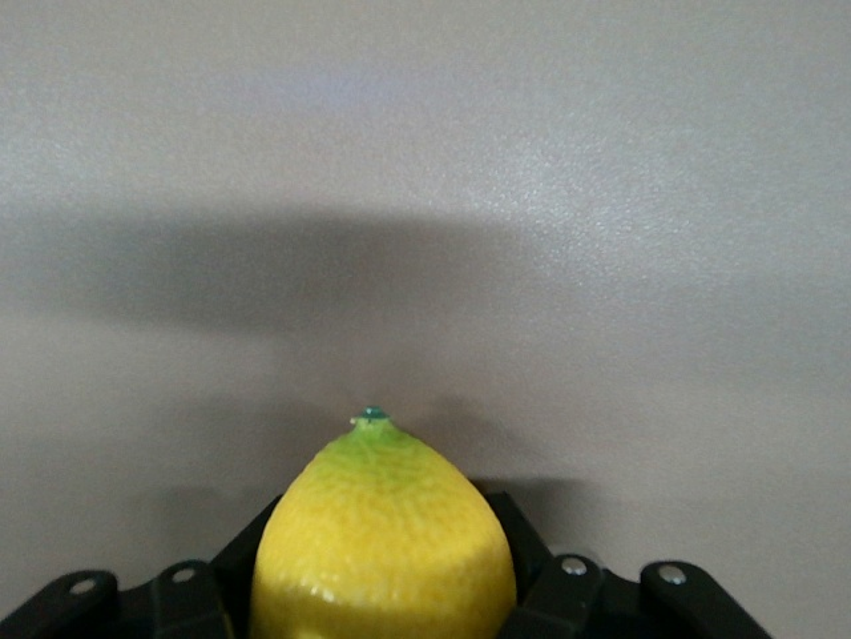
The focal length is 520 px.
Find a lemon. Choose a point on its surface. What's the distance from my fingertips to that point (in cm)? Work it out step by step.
Where the fingertips would meet: at (394, 509), depth ≈ 16.4 cm
Lemon: at (382, 546), depth ≈ 9.6 cm
Forward = object depth - fingertip depth = 9.6 - 16.4 = -6.8 cm
Right of the fingertips ≈ 0.2 cm
Down from the fingertips ≈ -1.8 cm
Total distance = sqrt(forward^2 + right^2 + down^2) = sqrt((-6.8)^2 + 0.2^2 + (-1.8)^2) = 7.0 cm
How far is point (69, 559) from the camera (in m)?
0.156
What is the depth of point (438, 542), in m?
0.100
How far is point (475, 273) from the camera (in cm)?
14.1
